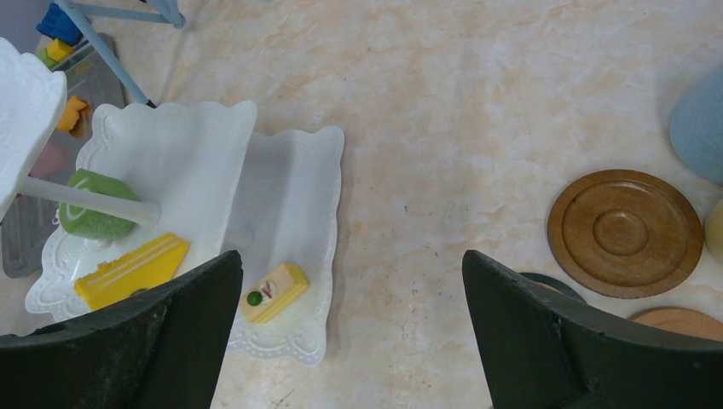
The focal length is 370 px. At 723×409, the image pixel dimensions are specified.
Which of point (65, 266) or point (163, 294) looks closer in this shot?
point (163, 294)

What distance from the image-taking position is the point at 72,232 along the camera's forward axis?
29.5cm

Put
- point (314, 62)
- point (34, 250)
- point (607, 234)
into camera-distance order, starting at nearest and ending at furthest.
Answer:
1. point (607, 234)
2. point (314, 62)
3. point (34, 250)

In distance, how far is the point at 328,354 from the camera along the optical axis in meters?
0.366

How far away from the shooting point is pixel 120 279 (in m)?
0.259

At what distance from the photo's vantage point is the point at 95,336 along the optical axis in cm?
6.7

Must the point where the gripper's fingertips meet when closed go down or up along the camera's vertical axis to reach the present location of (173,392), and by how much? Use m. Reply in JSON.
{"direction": "down", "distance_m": 0.027}

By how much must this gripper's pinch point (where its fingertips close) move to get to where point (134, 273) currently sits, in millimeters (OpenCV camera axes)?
(-161, 28, 115)

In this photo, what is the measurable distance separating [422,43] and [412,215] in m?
0.203

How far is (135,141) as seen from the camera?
0.341 m

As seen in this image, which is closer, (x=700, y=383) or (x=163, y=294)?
(x=700, y=383)

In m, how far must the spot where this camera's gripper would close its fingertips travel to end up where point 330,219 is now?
0.241

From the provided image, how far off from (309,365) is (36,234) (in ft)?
1.618

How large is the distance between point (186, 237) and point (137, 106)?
5.57 inches

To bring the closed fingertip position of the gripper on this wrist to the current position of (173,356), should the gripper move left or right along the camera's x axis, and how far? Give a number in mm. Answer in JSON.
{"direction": "left", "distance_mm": 44}

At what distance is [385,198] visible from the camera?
1.275 feet

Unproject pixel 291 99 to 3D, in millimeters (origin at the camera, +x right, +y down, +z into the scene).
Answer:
(-89, -135, 461)

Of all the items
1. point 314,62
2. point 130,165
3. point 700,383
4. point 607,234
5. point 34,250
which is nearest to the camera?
point 700,383

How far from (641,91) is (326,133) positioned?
1.010ft

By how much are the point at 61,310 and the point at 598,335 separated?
378mm

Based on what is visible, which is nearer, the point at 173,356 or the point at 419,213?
the point at 173,356

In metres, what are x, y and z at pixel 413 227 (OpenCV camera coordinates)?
(0.052, 0.020, 0.372)

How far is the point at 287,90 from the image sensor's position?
466mm

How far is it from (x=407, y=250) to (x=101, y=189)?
0.898ft

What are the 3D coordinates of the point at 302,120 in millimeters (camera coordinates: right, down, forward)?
(-72, -105, 448)

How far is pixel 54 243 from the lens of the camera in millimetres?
323

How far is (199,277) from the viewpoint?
10.9 cm
